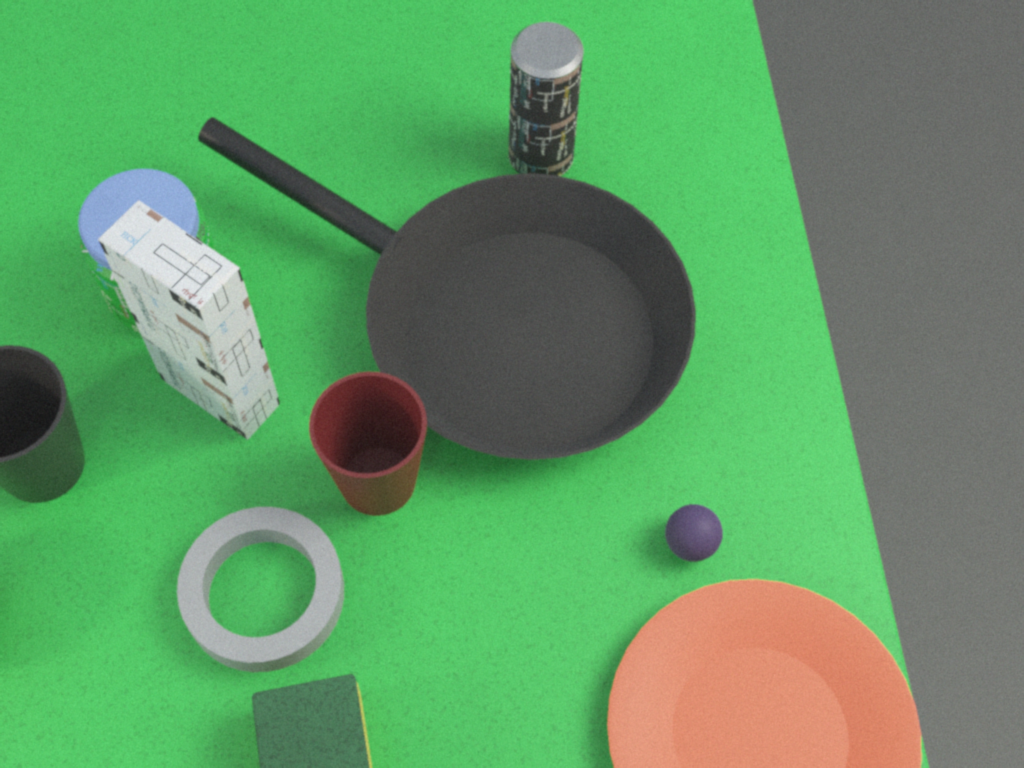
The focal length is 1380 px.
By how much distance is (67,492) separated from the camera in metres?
0.982

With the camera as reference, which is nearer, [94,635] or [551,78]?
[94,635]

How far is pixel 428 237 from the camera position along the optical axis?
41.46 inches

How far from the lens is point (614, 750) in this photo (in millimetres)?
887

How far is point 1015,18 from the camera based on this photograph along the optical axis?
7.023ft

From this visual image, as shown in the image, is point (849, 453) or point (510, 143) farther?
point (510, 143)

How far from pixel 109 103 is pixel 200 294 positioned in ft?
1.239

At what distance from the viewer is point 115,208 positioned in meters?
0.975

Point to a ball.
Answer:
[694, 532]

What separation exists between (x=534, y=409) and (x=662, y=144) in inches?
10.48

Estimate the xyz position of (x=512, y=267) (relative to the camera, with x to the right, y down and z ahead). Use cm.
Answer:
(0.0, -9.0, 106.9)

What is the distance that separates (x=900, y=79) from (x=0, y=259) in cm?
145.5

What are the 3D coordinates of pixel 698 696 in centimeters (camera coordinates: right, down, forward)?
(12.4, 20.7, 91.8)

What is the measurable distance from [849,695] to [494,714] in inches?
9.27

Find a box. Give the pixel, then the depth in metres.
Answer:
(192,317), 0.857 metres

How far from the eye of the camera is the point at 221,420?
1006mm

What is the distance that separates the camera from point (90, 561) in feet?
3.146

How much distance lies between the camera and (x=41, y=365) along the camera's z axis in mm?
929

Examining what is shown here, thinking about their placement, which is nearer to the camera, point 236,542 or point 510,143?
point 236,542
